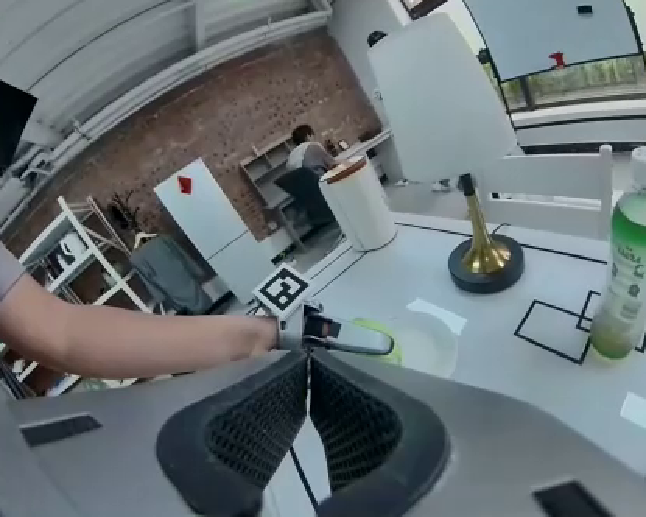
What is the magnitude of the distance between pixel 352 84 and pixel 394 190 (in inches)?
68.44

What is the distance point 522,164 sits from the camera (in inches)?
18.13

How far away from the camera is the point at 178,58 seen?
6.326 ft

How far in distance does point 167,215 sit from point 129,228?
0.516 m

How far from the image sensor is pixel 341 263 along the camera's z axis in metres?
0.641

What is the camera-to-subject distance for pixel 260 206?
283.1 centimetres

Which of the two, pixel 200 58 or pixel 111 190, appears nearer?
pixel 200 58

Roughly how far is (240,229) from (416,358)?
7.068 ft

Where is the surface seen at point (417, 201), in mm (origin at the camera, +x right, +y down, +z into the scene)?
(1052, -611, 2457)

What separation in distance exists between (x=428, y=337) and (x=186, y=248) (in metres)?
2.857

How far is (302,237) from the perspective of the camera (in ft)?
10.250

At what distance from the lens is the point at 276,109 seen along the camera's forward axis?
2612 mm

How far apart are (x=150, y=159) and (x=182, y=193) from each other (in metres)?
0.887

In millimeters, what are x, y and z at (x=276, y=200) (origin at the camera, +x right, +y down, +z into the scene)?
(-569, -710, 2770)

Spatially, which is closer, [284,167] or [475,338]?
[475,338]

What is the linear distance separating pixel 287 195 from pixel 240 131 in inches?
39.60

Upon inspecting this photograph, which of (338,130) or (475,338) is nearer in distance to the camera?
(475,338)

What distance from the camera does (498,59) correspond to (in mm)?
1294

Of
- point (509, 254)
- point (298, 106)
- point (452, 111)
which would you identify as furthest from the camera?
point (298, 106)

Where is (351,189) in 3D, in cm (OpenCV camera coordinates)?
(6.6, -15.9, 52.6)

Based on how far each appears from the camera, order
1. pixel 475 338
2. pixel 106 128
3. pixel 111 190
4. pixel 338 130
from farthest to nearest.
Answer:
pixel 338 130 → pixel 111 190 → pixel 106 128 → pixel 475 338

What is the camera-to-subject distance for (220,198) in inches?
80.83

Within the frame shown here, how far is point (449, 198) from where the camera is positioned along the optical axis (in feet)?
7.157
